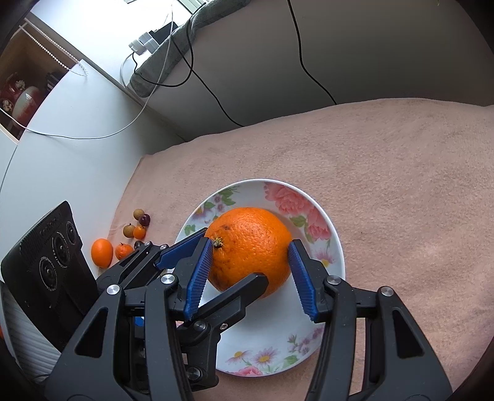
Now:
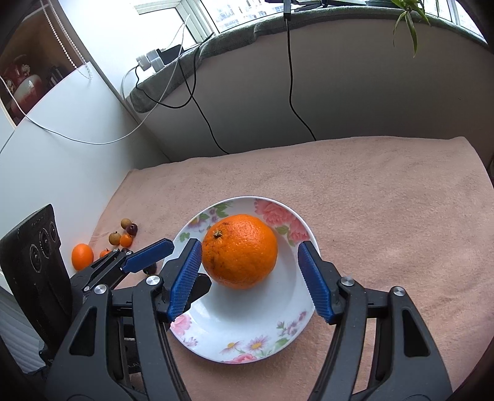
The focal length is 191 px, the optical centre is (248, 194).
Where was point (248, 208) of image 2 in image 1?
[257, 194]
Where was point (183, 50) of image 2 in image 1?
[175, 26]
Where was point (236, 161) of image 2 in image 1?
[246, 135]
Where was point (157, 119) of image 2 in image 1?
[161, 100]
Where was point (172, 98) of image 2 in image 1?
[172, 77]
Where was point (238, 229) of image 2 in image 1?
[239, 227]
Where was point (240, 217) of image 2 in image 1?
[243, 211]
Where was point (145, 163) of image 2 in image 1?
[156, 145]
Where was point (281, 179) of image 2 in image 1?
[297, 153]
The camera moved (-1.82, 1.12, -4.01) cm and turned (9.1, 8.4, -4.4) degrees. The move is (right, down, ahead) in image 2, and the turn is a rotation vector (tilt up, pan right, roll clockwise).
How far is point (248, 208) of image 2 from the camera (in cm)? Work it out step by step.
Same point in image 1: (257, 194)
Lens distortion: small
Corrected for the turn = (257, 194) rotated by (-9.1, -8.4, 4.4) degrees = (228, 224)
Disparity in x = 228 - 248 = -20 px
Pixels from centre = 228 - 248 = -20 px
Depth = (focal length * move right - pixels from centre * move ahead) / disparity = (191 * (-1.82) - (-20) * (-4.01)) / (-20) = (-347.62 - 80.2) / (-20) = -427.82 / (-20) = 21.4 cm
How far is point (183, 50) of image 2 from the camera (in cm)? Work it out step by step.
Same point in image 1: (175, 26)
Lens distortion: too large to triangulate
Depth ≈ 37.9 cm
